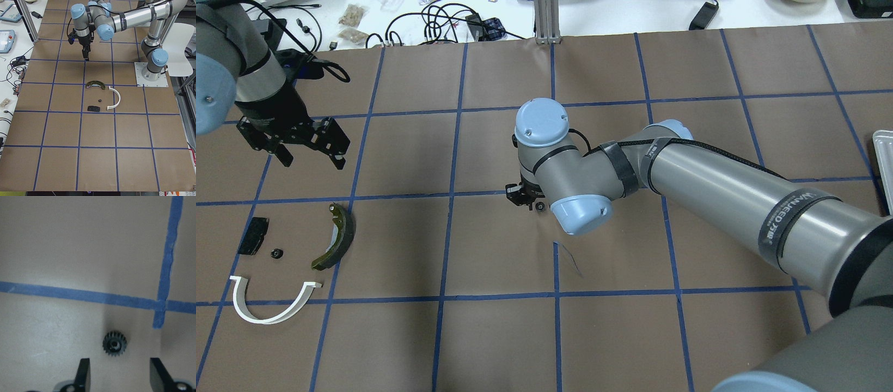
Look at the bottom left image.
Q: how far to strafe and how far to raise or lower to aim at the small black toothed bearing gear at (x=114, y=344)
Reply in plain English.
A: Move 0.1 inches left and 0.5 inches up to align with the small black toothed bearing gear at (x=114, y=344).
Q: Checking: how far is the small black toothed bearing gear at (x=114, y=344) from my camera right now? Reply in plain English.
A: It's roughly 7.2 inches from the lens.
